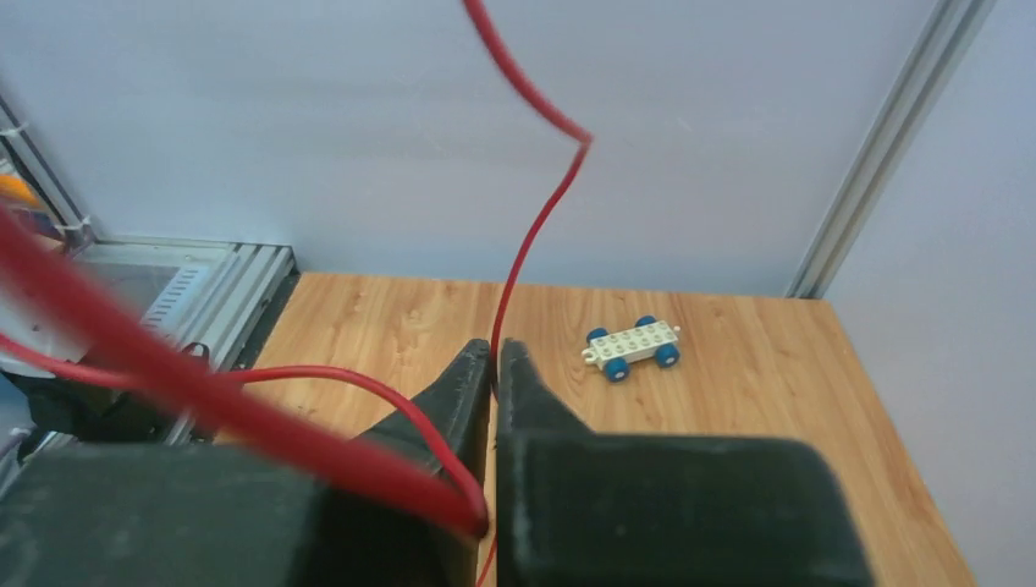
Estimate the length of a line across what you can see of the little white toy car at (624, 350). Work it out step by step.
Physical size: about 11.2 cm
Endpoints: (584, 360), (677, 337)
Apparent size = sqrt((677 - 584)^2 + (360 - 337)^2) = 96 px
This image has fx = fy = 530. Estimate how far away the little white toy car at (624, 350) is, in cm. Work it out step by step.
Depth = focal length * physical size / apparent size = 530 * 11.2 / 96 = 61.8 cm
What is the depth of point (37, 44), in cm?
57.6
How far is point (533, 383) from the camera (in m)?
0.11
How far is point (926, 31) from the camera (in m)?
0.50
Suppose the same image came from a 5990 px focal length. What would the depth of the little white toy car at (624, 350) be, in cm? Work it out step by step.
Depth = focal length * physical size / apparent size = 5990 * 11.2 / 96 = 698.8 cm
